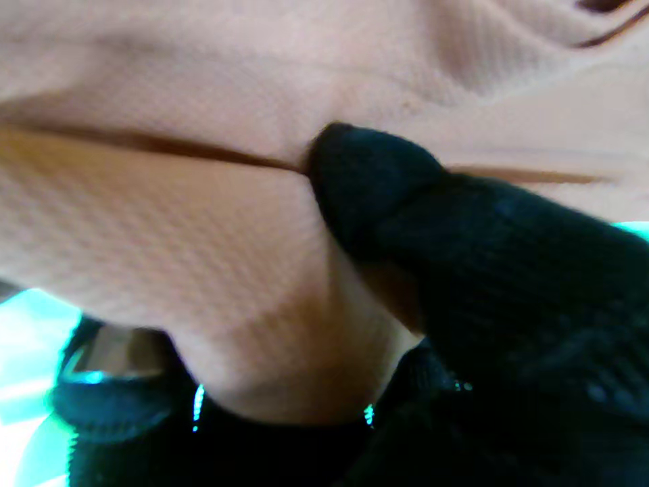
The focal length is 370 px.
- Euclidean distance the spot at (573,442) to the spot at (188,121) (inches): 3.8
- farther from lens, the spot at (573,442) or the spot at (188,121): spot at (188,121)
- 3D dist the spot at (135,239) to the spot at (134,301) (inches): 0.4
